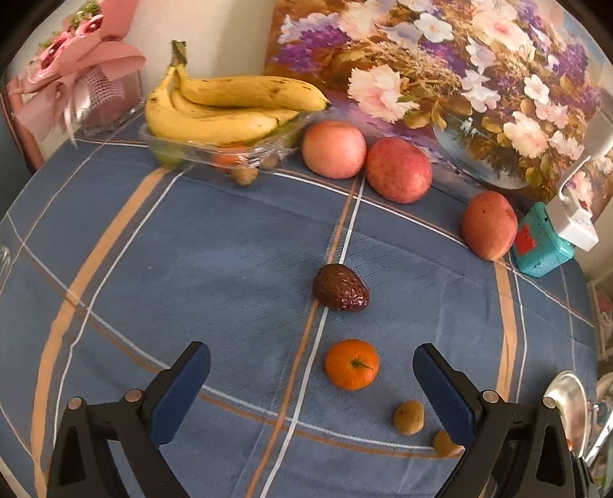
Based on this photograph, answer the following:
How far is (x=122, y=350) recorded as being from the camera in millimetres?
140

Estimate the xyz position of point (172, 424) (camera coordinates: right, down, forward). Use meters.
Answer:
(-0.046, 0.058, 0.057)

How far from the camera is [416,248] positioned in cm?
22.6

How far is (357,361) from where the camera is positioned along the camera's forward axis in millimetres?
140

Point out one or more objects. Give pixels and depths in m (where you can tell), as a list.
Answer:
- blue plaid tablecloth [210, 265]: 0.190 m
- painting [444, 63]
- tangerine [351, 364]: 0.139 m

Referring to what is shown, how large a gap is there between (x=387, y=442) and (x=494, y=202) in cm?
25.5

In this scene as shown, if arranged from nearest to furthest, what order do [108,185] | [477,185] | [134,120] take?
[108,185] < [477,185] < [134,120]

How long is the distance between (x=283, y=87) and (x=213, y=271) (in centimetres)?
18.1

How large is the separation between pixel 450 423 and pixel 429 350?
0.115ft

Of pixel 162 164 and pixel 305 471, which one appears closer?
pixel 305 471

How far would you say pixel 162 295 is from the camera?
17.0cm

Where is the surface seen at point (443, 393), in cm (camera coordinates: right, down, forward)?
(5.2, 5.3, 6.9)

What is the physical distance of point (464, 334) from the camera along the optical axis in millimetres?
180

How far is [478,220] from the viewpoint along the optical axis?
0.216 m

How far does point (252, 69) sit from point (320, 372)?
1.321 feet

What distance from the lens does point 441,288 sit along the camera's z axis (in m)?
0.204

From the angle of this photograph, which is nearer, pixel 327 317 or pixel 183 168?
pixel 327 317

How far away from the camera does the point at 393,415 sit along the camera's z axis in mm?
142
